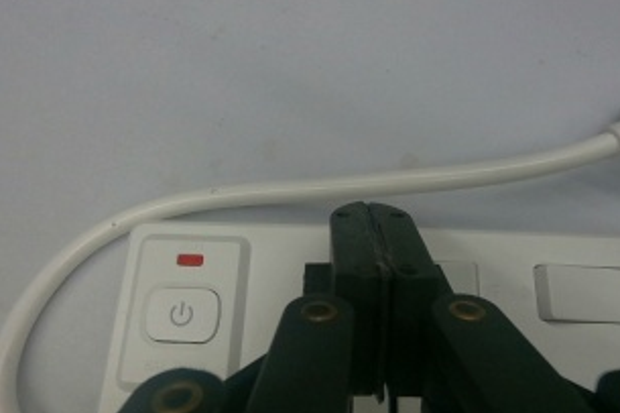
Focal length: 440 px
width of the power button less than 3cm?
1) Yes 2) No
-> 1) Yes
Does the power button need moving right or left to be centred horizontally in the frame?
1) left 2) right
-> 2) right
